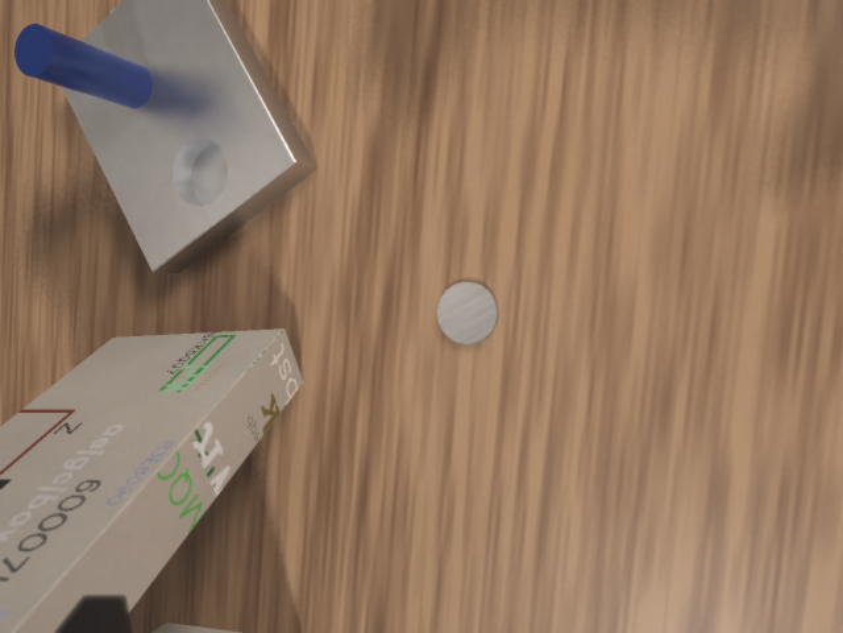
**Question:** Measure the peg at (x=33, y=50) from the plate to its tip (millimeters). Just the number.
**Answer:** 43

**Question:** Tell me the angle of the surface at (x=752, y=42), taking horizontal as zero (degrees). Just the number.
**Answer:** 0

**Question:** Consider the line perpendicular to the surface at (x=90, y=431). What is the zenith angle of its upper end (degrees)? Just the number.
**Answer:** 63

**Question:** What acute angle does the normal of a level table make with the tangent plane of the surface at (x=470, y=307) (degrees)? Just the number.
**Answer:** 90

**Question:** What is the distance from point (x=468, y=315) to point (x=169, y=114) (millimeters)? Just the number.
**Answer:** 130

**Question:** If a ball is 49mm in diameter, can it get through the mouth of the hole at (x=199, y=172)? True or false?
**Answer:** False

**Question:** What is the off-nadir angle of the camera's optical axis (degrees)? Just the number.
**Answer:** 21

